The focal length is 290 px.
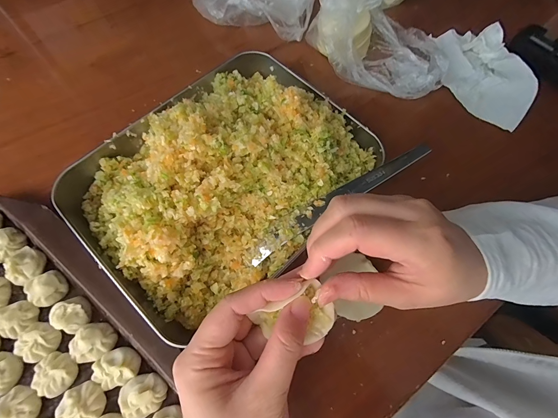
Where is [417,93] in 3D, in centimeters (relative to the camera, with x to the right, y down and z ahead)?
(16.7, -14.0, 34.7)

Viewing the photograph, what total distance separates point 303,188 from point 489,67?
332 mm

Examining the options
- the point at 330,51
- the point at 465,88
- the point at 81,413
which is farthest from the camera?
the point at 465,88

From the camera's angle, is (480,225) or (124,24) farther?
(124,24)

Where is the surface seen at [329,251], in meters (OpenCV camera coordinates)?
(0.029, 0.024, 0.164)

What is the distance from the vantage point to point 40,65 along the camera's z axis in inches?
14.03

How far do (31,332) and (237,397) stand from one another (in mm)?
182

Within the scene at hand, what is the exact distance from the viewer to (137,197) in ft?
0.697

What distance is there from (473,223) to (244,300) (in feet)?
0.608

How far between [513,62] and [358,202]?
338 millimetres

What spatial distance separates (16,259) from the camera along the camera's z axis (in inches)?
9.43

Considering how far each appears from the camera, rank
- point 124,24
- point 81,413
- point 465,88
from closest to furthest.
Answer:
point 81,413
point 465,88
point 124,24

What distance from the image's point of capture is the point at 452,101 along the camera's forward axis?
0.357m

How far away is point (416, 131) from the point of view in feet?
1.106

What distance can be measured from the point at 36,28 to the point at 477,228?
0.869 m

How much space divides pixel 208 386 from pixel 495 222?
9.14 inches

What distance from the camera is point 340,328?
255 mm

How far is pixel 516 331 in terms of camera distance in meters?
0.409

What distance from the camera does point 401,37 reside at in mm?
379

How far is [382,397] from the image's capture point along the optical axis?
23.7 cm

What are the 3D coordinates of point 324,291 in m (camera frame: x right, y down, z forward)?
(0.028, 0.050, 0.176)

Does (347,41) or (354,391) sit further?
(347,41)

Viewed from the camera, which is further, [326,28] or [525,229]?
[326,28]
